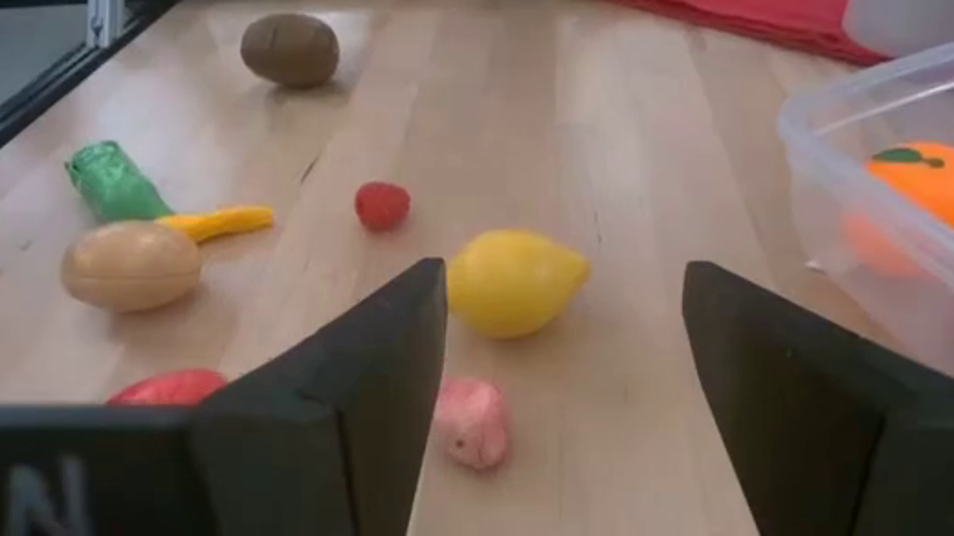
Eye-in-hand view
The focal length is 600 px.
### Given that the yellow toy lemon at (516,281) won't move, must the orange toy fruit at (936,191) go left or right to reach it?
left

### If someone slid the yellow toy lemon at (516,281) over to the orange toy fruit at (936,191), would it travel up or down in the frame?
up

